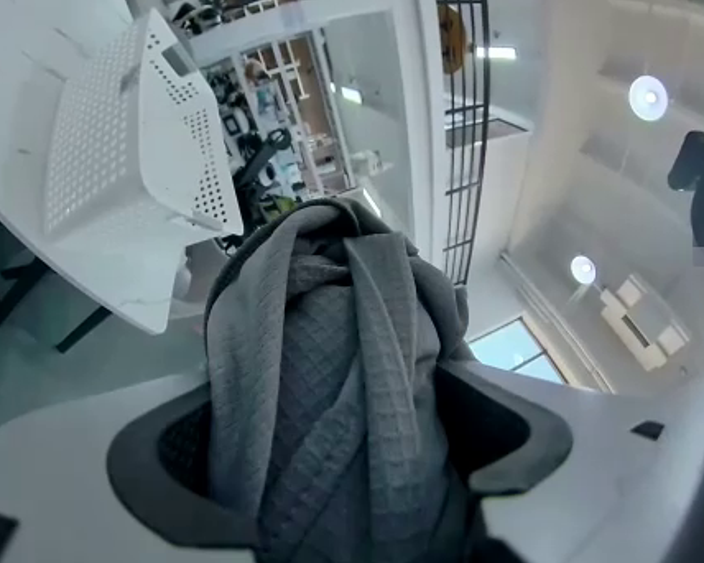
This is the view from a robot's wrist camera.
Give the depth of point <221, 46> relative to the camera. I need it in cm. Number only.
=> 150.8
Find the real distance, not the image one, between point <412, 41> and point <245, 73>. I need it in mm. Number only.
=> 1814
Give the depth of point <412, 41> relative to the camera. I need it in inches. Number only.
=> 72.2
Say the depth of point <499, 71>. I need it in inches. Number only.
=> 138.5
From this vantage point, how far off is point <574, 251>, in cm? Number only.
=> 409.3
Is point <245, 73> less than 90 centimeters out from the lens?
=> No
